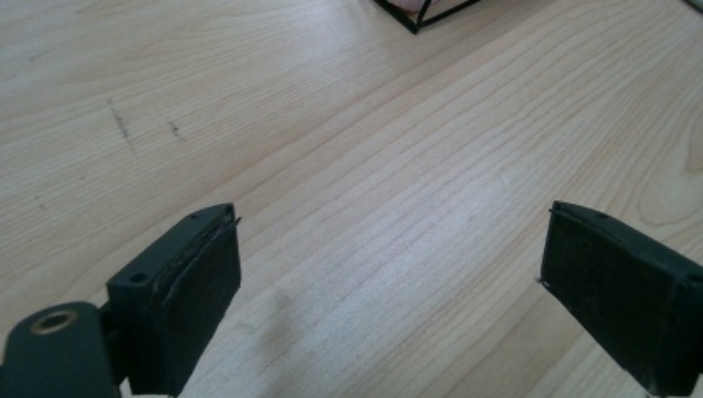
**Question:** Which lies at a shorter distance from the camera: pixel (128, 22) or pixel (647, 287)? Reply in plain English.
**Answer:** pixel (647, 287)

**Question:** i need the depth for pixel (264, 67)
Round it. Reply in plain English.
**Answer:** Estimated at 20 cm.

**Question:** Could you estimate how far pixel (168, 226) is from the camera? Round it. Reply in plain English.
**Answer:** The depth is 15 cm.

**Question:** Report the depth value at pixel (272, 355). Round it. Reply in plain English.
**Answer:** It's roughly 13 cm from the lens.

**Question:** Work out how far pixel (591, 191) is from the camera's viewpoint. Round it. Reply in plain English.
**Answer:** That's 16 cm.

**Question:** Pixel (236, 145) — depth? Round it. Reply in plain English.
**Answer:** Pixel (236, 145) sits about 17 cm away.

